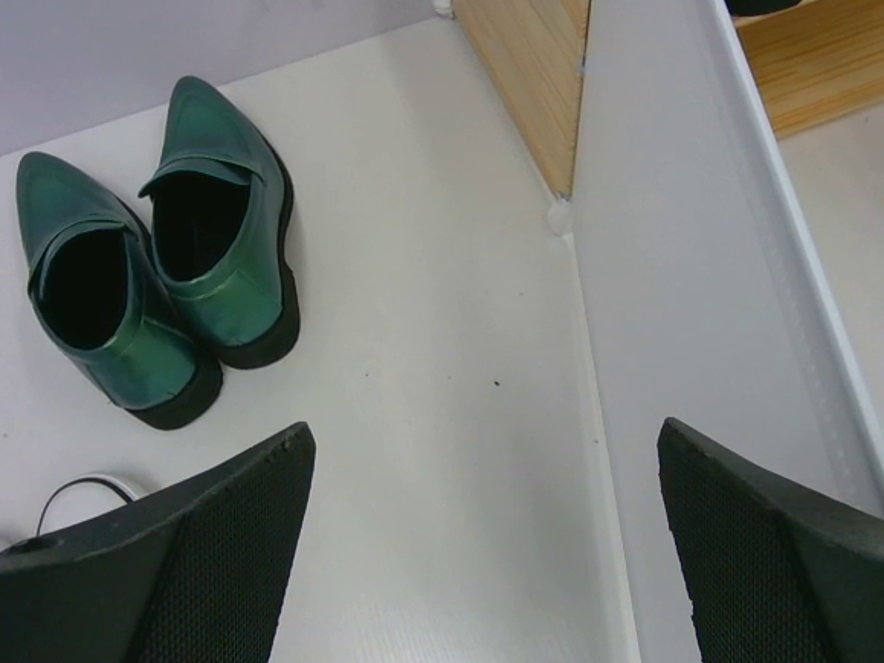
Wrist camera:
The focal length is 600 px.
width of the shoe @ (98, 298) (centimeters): 8
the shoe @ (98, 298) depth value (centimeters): 45
